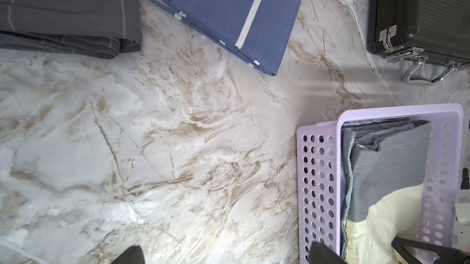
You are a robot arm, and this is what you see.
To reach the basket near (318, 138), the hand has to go right.
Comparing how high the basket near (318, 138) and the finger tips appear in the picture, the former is higher.
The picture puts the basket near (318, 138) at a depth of 9.2in.
